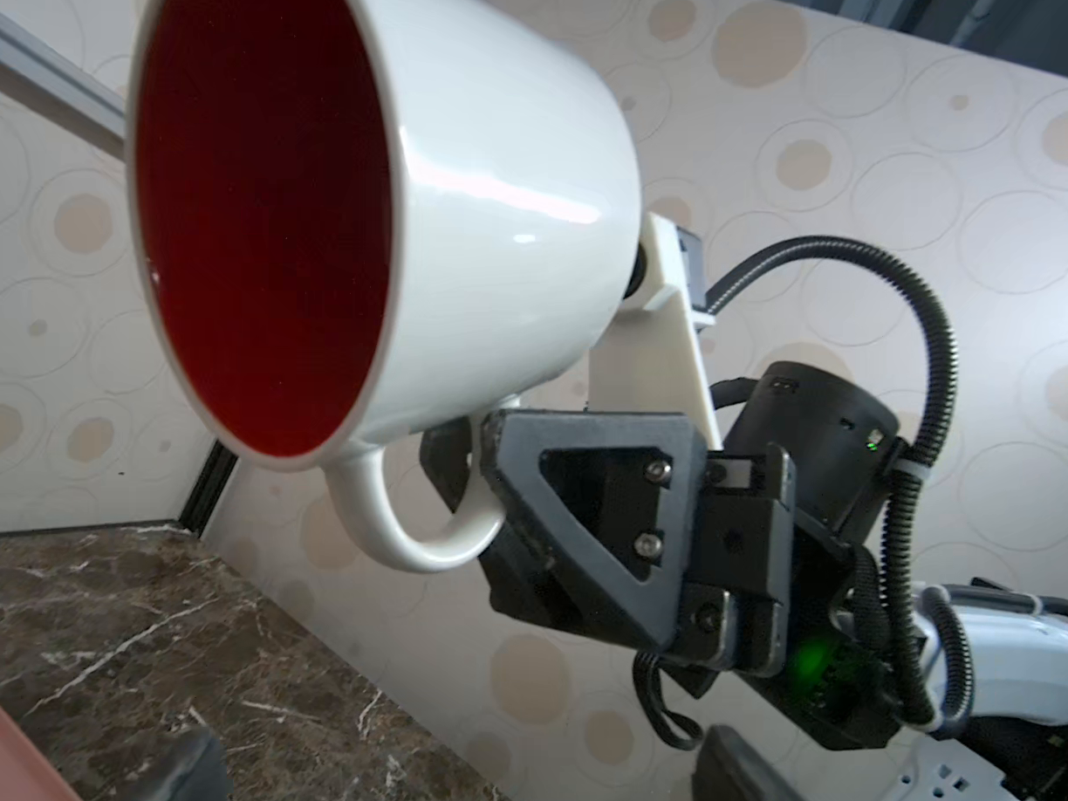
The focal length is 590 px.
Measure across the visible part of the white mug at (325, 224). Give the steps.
Physical span ~ 10.2 cm
Edges: (128, 120), (577, 358)
Span in pixels = sqrt((577 - 128)**2 + (358 - 120)**2) = 508 px
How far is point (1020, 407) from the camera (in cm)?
60.7
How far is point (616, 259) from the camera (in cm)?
12.6
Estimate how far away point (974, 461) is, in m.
0.616
